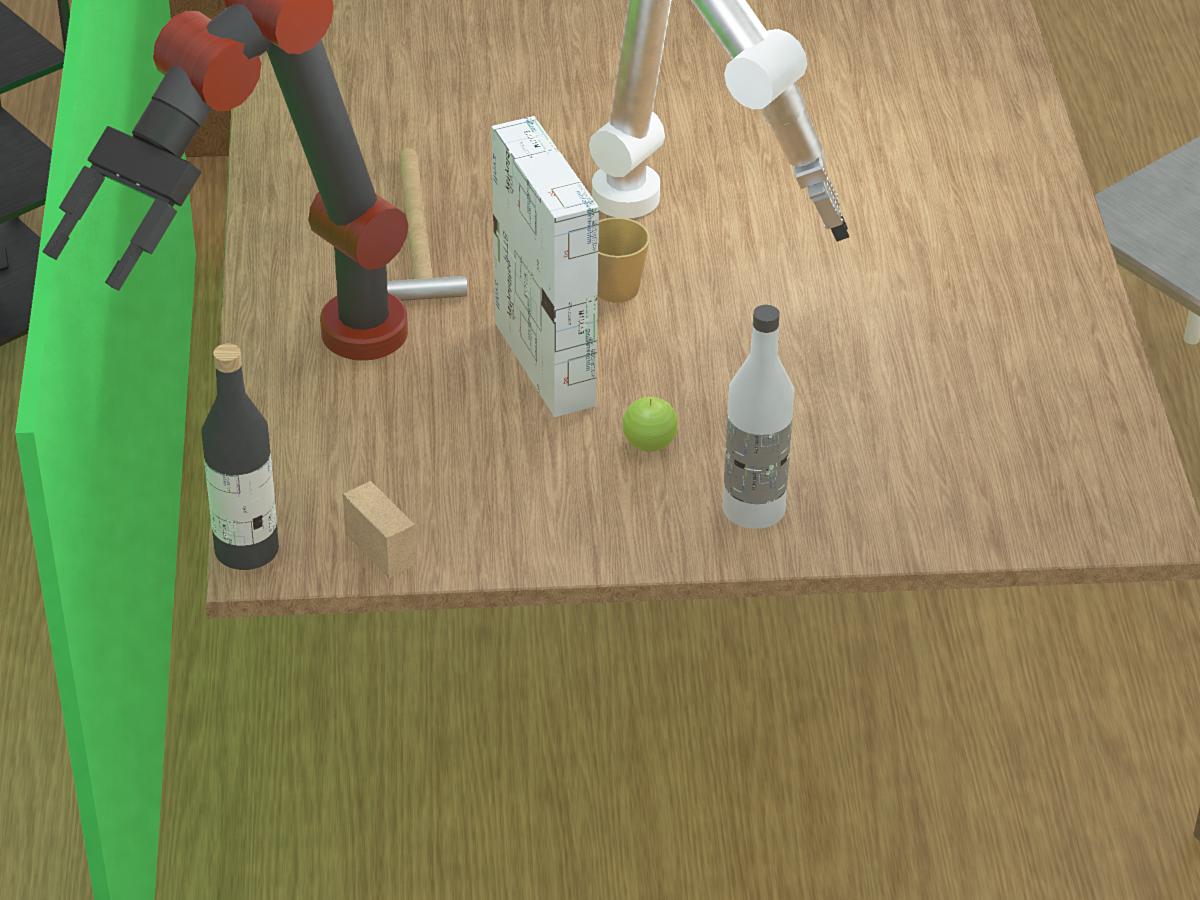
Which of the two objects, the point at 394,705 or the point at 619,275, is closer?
the point at 619,275

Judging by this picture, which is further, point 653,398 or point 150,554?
point 150,554

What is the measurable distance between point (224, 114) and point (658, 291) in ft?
6.413

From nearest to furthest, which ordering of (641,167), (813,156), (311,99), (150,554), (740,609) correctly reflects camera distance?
(311,99)
(813,156)
(641,167)
(150,554)
(740,609)

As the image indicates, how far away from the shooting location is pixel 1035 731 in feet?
14.496

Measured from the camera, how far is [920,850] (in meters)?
4.237

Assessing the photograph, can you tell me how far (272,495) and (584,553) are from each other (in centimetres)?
37.4

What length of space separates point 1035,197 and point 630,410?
762mm

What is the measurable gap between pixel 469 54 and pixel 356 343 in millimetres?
709

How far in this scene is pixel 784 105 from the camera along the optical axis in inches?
136.67

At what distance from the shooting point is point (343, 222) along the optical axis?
348.5 cm

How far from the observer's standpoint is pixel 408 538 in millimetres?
3300

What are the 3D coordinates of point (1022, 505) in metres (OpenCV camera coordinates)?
(0.510, 0.067, 3.425)

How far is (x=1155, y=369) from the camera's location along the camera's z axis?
5074 millimetres

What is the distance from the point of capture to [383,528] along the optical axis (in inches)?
129.39

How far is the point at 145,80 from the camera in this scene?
4457 mm

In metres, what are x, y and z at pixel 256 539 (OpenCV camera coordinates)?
(-0.400, 0.104, 3.301)
